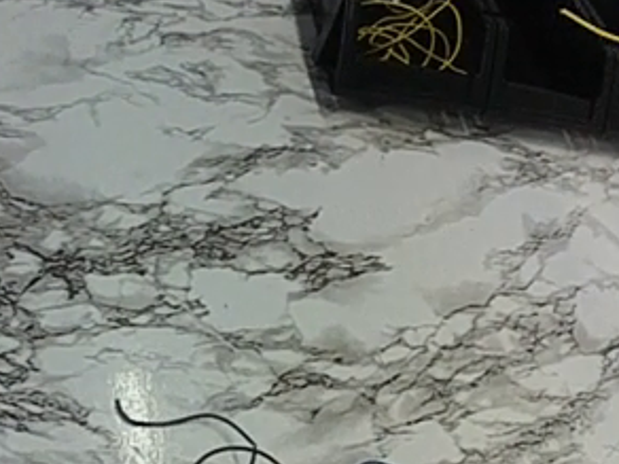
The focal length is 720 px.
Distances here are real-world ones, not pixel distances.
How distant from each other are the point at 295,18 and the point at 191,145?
7.01 inches

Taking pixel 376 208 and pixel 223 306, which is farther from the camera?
pixel 376 208

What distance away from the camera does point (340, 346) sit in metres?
0.40

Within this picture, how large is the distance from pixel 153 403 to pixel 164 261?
0.09 metres

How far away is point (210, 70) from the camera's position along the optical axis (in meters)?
0.50

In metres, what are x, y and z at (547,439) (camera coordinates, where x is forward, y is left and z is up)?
(0.404, -0.144, -0.124)

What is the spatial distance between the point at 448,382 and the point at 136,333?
0.18 metres

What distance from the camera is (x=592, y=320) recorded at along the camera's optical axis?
47.2cm

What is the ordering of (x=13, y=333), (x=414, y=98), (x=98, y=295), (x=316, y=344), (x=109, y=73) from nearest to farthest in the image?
(x=13, y=333)
(x=98, y=295)
(x=316, y=344)
(x=109, y=73)
(x=414, y=98)

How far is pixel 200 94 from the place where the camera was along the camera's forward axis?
0.48 meters

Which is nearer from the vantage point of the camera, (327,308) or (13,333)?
(13,333)

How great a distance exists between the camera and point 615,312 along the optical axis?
486 millimetres

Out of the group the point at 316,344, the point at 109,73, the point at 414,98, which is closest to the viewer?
the point at 316,344

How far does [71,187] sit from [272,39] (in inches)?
8.48

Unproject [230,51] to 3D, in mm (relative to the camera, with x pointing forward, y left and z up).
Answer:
(520, 59, 134)

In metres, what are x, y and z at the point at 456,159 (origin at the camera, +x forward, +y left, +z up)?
(0.524, -0.110, 0.054)

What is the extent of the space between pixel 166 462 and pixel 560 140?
1.397 ft

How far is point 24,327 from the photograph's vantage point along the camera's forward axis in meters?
0.35

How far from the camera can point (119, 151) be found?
0.43m

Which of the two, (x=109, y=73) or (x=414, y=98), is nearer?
(x=109, y=73)

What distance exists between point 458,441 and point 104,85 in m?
0.32

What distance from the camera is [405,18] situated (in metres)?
0.54

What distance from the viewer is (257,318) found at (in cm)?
39.4
